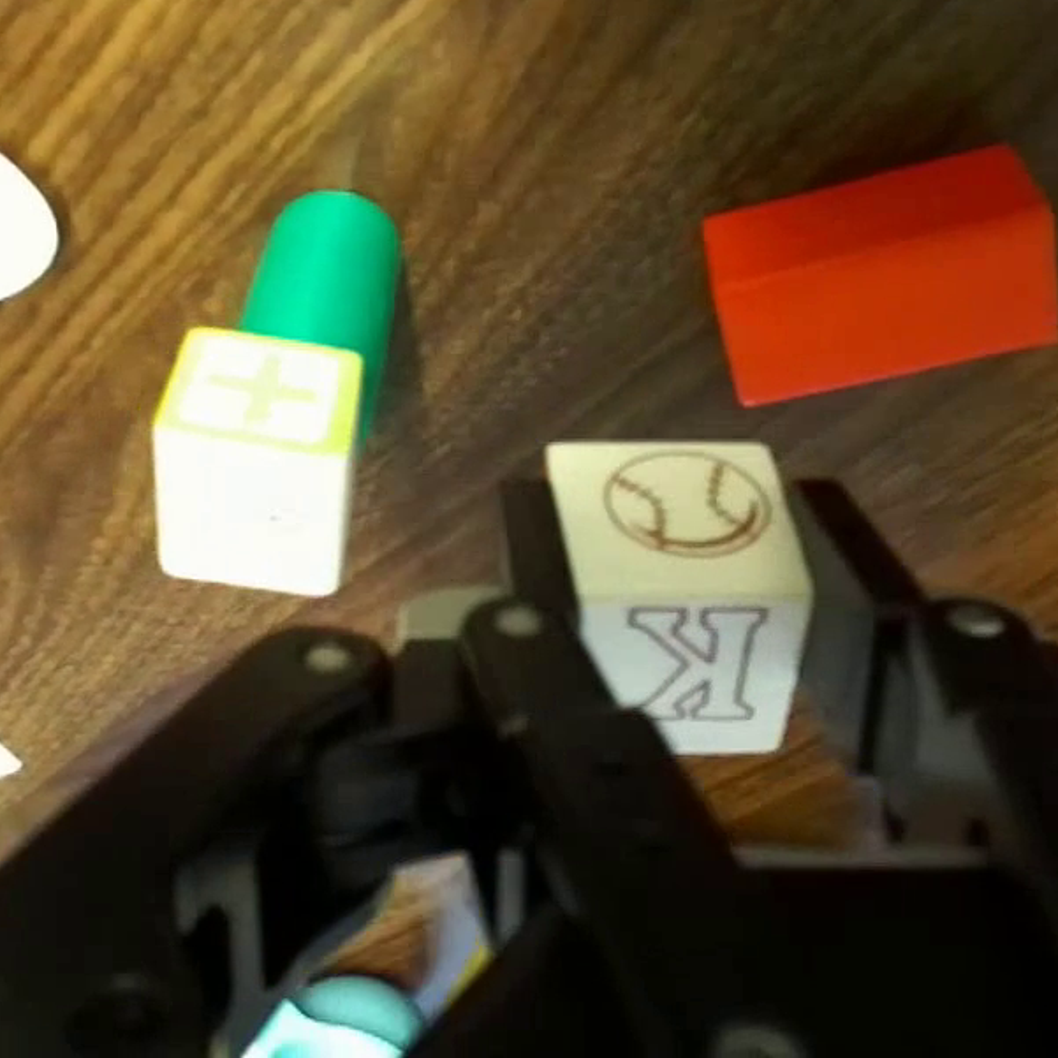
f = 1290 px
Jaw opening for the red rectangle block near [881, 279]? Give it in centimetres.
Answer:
about 3.9cm
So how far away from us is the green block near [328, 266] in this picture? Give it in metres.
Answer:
about 0.244m
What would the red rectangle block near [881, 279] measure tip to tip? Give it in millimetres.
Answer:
about 59mm
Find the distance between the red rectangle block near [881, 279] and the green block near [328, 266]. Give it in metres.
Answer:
about 0.101m
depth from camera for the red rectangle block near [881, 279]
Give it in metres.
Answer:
about 0.234m
